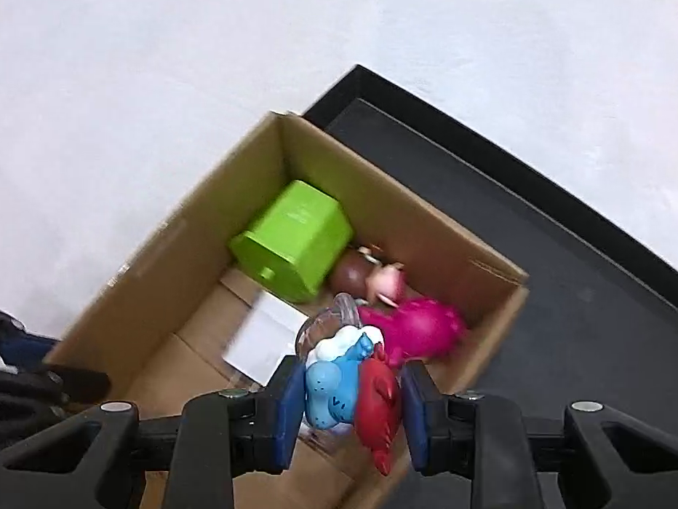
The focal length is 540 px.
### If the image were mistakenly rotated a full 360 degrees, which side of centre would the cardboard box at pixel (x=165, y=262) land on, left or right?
left

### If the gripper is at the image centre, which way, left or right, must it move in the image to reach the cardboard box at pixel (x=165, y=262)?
left

